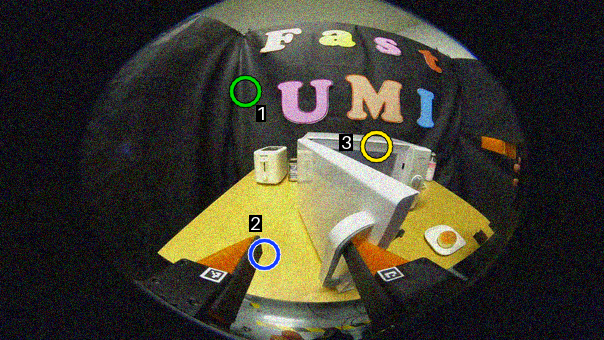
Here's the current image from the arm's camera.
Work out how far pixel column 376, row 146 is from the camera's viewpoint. Its depth is about 39.6 centimetres.
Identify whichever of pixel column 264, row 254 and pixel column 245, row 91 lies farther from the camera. That's pixel column 245, row 91.
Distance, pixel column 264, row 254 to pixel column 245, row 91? Roughly 99.0 centimetres in a straight line.
